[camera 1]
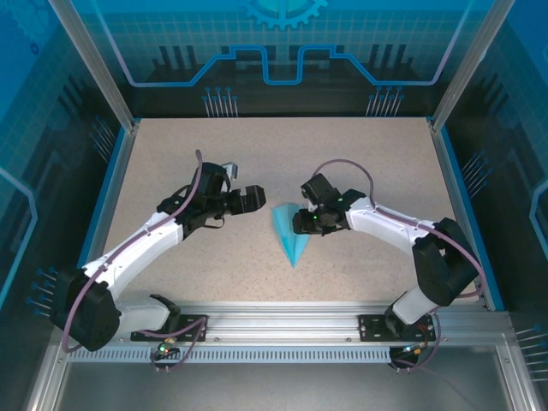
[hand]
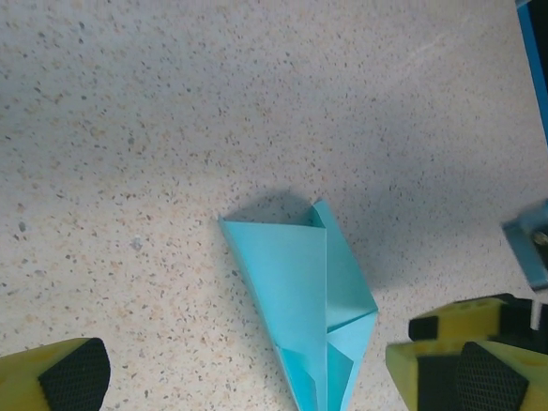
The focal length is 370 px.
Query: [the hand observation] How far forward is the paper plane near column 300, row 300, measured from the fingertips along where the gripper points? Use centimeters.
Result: 13.7
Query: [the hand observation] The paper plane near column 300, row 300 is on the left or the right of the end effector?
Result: right
